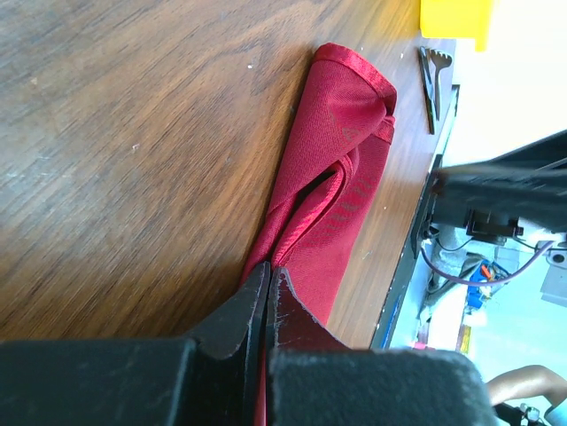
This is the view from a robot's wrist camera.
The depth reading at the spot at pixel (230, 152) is 12.3 cm.
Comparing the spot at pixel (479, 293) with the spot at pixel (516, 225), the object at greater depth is the spot at pixel (479, 293).
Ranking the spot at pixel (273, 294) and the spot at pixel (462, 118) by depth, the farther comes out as the spot at pixel (462, 118).
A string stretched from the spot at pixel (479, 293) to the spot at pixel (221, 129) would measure 310.3 cm.
